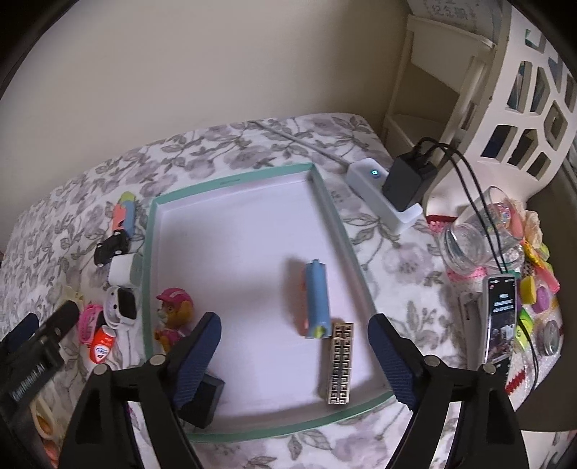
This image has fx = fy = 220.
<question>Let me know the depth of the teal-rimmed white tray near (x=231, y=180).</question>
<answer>Around 28 centimetres</answer>
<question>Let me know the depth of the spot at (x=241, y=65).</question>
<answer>Around 30 centimetres</answer>
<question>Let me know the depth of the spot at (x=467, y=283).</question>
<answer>Around 25 centimetres</answer>
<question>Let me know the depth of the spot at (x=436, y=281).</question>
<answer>Around 24 centimetres</answer>
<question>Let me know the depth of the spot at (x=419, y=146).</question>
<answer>Around 18 centimetres</answer>
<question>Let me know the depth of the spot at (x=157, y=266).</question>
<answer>Around 24 centimetres</answer>
